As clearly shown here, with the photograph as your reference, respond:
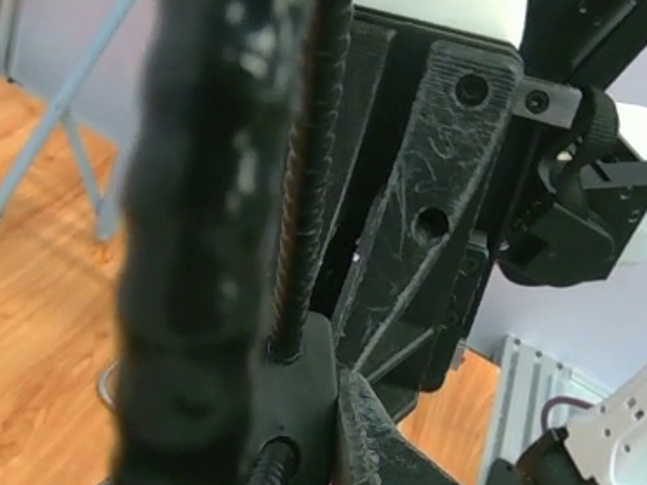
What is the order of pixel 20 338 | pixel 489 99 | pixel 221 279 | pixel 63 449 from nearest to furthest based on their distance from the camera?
1. pixel 221 279
2. pixel 489 99
3. pixel 63 449
4. pixel 20 338

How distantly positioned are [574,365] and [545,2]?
29.26 inches

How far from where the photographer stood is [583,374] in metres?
0.919

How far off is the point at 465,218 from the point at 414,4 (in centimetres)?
5.4

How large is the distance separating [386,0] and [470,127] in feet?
0.127

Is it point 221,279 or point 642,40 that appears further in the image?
point 642,40

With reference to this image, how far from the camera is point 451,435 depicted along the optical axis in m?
0.751

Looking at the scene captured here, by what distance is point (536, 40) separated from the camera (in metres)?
0.258

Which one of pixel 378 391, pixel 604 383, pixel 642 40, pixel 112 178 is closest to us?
pixel 378 391

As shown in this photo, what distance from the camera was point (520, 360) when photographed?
0.895 metres

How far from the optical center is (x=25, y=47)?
3.083 ft

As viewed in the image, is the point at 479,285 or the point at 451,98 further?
the point at 479,285

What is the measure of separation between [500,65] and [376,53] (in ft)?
0.094

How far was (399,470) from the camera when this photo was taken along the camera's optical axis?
92 mm

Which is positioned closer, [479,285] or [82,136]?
[479,285]

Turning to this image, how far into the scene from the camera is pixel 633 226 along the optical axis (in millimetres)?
326

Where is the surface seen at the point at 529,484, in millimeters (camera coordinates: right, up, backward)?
(166, -196, -603)

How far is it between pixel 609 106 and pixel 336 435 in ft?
0.840

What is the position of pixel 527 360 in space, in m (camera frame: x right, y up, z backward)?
(0.243, -0.143, -0.902)

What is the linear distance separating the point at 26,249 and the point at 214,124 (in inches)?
28.04

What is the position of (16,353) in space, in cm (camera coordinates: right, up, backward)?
(-25.5, -9.3, -60.8)

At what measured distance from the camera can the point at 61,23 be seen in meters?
0.908

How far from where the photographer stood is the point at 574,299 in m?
0.880
